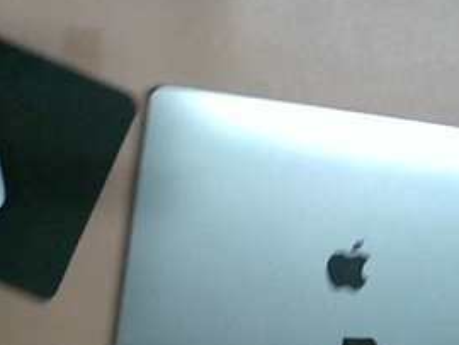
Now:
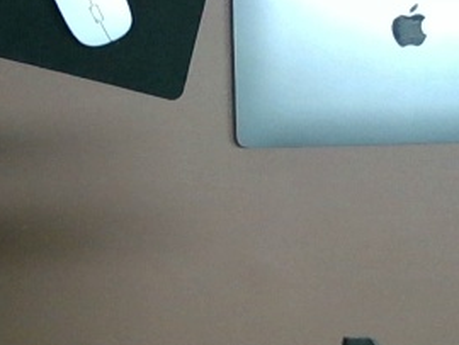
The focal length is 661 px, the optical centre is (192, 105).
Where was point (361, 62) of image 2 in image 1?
[282, 297]
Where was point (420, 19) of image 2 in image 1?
[363, 259]
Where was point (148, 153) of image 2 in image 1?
out of view
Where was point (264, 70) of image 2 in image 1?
[161, 288]
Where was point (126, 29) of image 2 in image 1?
out of view
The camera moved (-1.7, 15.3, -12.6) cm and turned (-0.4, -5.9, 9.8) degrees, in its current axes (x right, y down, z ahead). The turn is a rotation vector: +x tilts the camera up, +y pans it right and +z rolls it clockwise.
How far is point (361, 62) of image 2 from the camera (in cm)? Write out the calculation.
In image 1: (282, 297)
Lens distortion: small
With the camera's turn undone = (282, 297) rotated by (0.4, 5.9, -9.8) degrees = (384, 272)
Shift in y = 272 − 62 = 210 px
Pixels from centre = 272 − 105 = 167 px
Depth = (focal length × move down − pixels from centre × move ahead) ÷ shift = (661 × 15.3 − 167 × (-12.6)) ÷ 210 = (10113.3 − (-2104.2)) ÷ 210 = 12217.5 ÷ 210 = 58.2 cm
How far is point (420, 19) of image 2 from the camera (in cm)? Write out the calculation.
In image 1: (363, 259)
Lens distortion: small
With the camera's turn undone = (363, 259) rotated by (0.4, 5.9, -9.8) degrees = (462, 221)
Shift in y = 221 − 19 = 202 px
Pixels from centre = 221 − 105 = 116 px
Depth = (focal length × move down − pixels from centre × move ahead) ÷ shift = (661 × 15.3 − 116 × (-12.6)) ÷ 202 = (10113.3 − (-1461.6)) ÷ 202 = 11574.9 ÷ 202 = 57.3 cm
